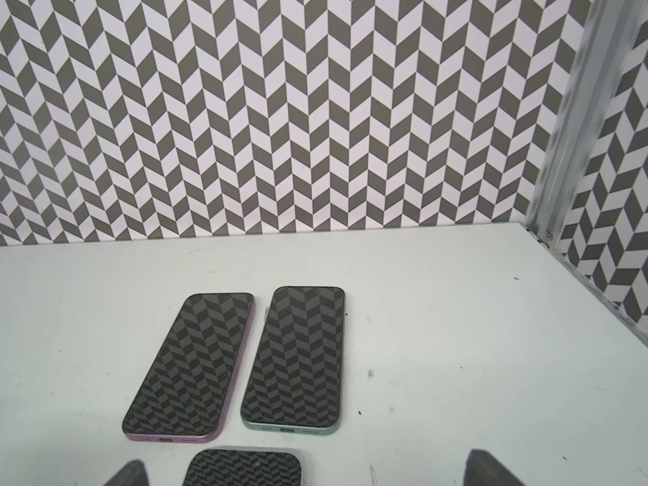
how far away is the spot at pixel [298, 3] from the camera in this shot about 38.2 cm
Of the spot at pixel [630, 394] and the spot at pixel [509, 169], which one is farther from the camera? the spot at pixel [509, 169]
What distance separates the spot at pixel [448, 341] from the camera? about 29.9 cm
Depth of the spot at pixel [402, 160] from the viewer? about 45.7 cm
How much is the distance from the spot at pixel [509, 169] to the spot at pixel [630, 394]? about 28.3 cm
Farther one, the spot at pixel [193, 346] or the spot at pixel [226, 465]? the spot at pixel [193, 346]
